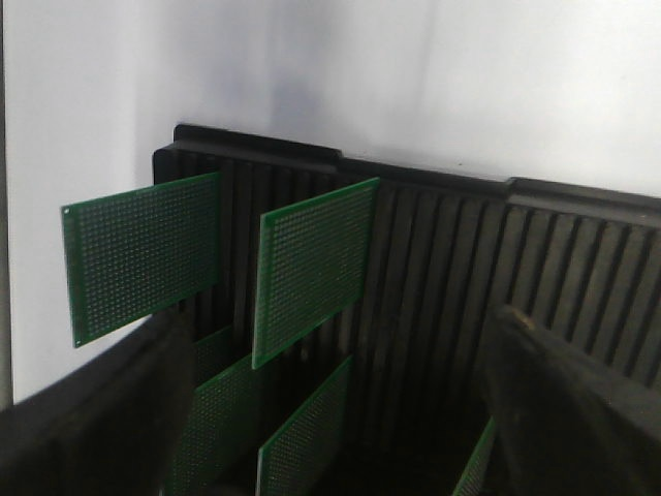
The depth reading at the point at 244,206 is 24.4 centimeters.
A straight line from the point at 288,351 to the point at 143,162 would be 13.5 centimeters long.
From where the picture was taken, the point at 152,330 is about 9.7 centimeters away.
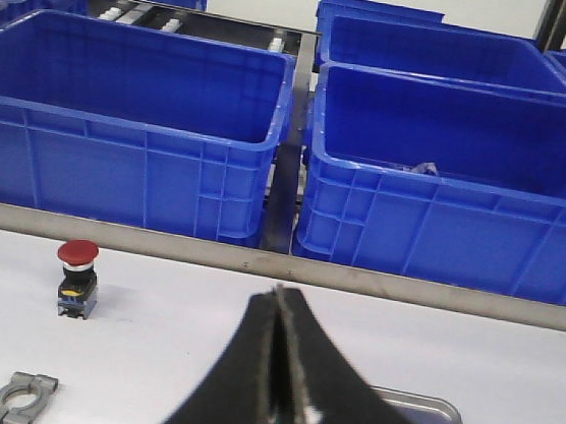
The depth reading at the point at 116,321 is 52.4 centimeters.
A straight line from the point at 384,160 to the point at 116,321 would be 53.0 centimeters long.
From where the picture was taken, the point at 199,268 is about 62.6 centimeters away.
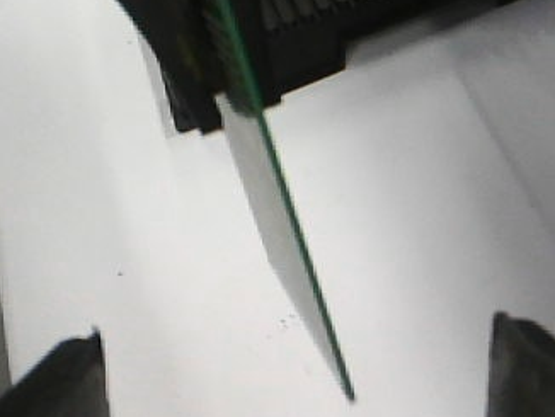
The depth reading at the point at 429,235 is 36.9 centimeters.
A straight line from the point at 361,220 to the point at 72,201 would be 14.7 centimeters long.
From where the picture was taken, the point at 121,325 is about 38.1 centimeters away.
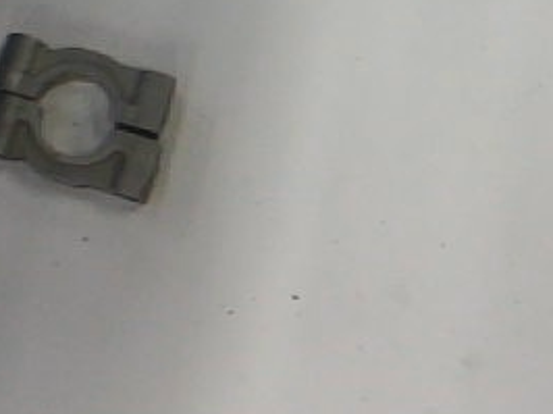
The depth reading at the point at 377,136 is 32.0 centimeters.
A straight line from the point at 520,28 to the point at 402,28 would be 3.9 centimeters long.
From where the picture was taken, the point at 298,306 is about 31.0 centimeters away.
